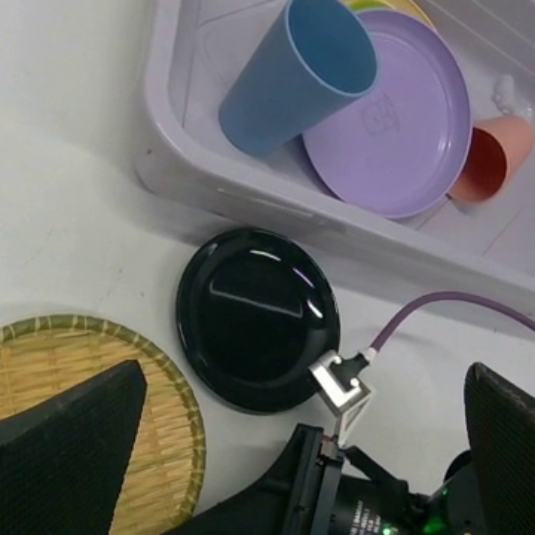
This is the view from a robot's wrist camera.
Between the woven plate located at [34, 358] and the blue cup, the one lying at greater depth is the blue cup.
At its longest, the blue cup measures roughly 14 cm.
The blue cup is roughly 8 cm across.
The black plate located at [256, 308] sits 47 cm from the camera.
